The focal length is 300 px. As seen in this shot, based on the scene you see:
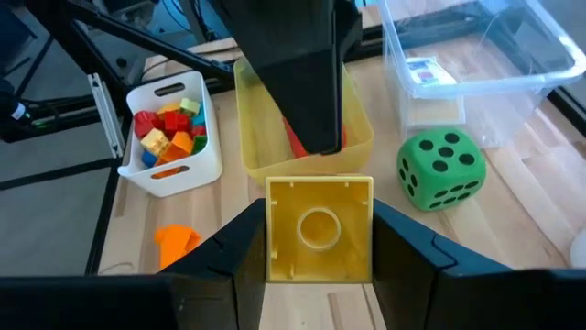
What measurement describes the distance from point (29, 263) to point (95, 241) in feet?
4.617

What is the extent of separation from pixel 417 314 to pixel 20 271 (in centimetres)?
193.4

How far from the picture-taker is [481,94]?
35.1 cm

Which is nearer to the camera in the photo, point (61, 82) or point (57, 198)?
point (57, 198)

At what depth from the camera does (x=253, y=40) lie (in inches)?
4.11

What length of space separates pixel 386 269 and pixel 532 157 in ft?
1.515

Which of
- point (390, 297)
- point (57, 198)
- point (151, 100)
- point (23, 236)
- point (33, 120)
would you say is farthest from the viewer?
point (57, 198)

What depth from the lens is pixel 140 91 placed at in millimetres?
536

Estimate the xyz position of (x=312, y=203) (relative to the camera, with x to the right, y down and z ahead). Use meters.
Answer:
(0.006, 0.012, 0.088)

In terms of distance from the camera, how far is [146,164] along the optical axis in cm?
49.6

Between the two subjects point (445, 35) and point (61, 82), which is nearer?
point (445, 35)

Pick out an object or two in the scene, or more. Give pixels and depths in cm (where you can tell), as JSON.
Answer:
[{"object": "yellow plastic block", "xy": [320, 227], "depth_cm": 8.8}, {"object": "clear tray", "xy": [476, 55]}, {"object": "green die", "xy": [441, 167], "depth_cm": 34.4}]

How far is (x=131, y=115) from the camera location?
0.585 metres

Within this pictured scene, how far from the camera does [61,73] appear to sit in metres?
2.412

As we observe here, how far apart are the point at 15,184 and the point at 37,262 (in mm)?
640

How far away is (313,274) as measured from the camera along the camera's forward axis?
87 millimetres

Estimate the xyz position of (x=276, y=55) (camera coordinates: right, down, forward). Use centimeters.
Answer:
(-0.5, -3.8, 10.5)

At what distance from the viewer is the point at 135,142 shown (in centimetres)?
49.6
